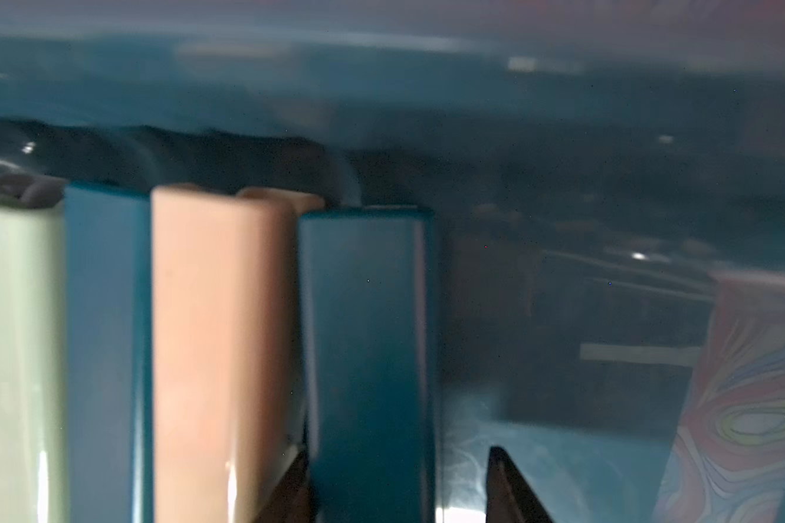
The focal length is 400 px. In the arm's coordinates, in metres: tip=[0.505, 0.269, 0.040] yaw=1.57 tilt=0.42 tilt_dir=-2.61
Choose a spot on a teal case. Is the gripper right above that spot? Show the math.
Teal case: pixel (369, 368)
Where the gripper would land: (409, 471)
Offset right in the picture ~ -0.007 m
Offset up in the picture ~ 0.027 m
Picture right, in the arm's axes = (cos(yaw), sin(yaw)) = (cos(1.57), sin(1.57)) = (0.001, 1.000)
Picture up, in the arm's axes = (-sin(yaw), cos(yaw)) = (-1.000, 0.001)
Move = offset right * picture right + offset up * picture up = -0.007 * (0.001, 1.000) + 0.027 * (-1.000, 0.001) = (-0.027, -0.007) m
New position = tip + move = (0.505, 0.269) + (-0.027, -0.007) = (0.478, 0.262) m
Length of the move = sqrt((-0.027)**2 + (-0.007)**2) = 0.028 m
Lined up (within 0.02 m)? 0.028 >= 0.02, so no
